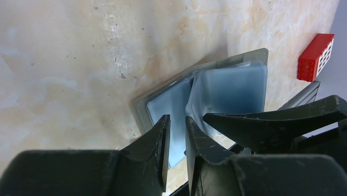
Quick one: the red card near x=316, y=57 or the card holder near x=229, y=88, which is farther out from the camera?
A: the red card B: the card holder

A

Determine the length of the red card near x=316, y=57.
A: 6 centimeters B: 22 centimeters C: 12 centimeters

C

